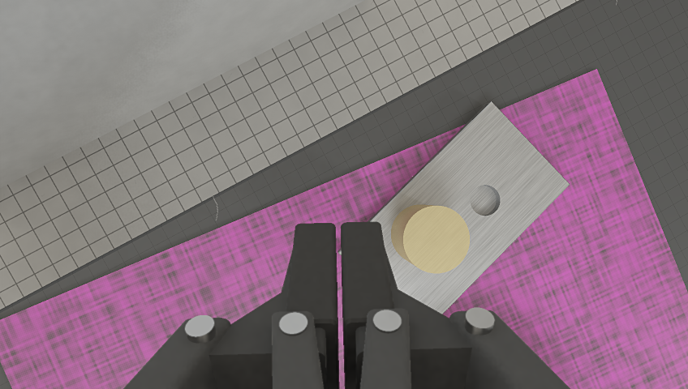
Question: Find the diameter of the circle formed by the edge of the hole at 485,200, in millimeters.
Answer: 18

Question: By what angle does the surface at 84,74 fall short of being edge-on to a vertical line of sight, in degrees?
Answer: 0

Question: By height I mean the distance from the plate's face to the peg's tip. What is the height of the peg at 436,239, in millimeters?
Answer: 36

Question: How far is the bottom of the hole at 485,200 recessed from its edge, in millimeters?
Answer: 6

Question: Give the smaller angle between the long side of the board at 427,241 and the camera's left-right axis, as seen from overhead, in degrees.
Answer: 44

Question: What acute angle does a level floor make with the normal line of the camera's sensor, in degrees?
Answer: 86

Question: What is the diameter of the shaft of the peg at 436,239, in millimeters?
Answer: 34

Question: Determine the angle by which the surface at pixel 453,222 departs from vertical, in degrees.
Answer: 90

